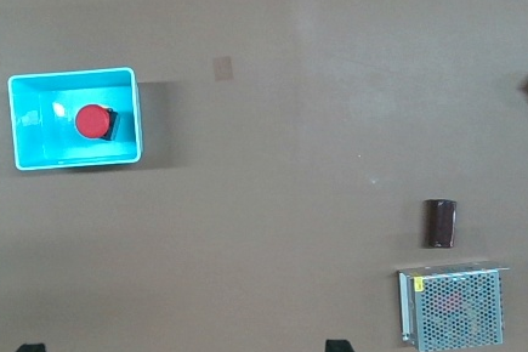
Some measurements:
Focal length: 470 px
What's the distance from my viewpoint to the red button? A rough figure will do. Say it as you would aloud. five hundred twenty-seven millimetres
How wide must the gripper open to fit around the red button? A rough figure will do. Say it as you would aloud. thirty-eight millimetres
